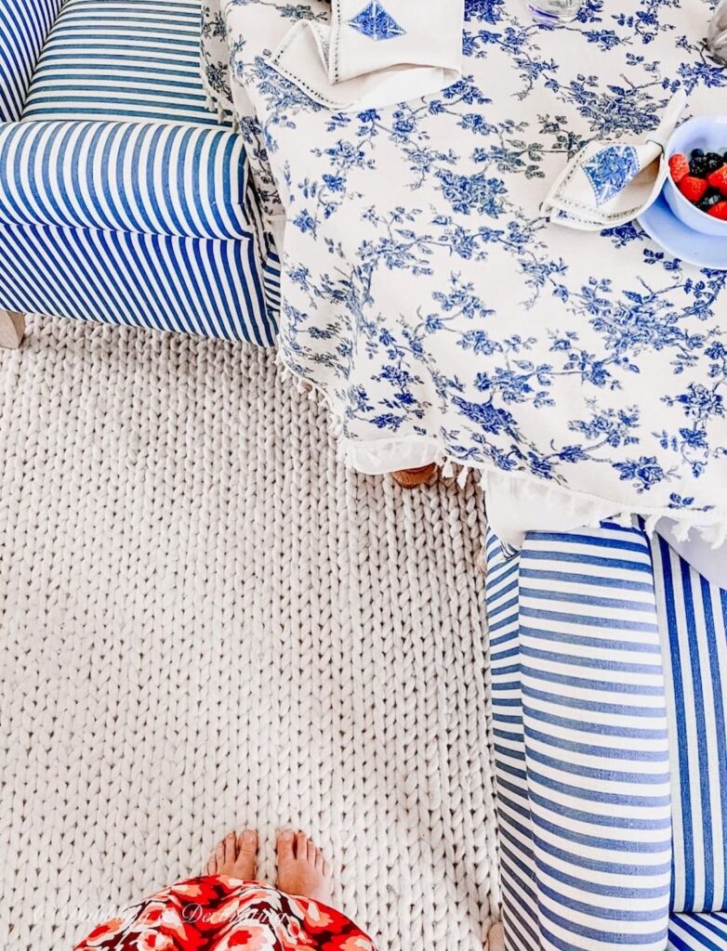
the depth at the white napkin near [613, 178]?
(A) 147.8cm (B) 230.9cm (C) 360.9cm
(A)
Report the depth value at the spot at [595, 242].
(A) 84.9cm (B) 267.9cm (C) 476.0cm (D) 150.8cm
(D)
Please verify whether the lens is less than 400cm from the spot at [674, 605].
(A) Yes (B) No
(A)
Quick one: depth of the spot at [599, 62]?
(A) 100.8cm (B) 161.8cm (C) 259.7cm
(B)
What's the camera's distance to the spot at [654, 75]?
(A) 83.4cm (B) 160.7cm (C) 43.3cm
(B)
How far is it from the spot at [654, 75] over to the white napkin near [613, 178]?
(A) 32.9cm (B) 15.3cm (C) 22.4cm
(C)
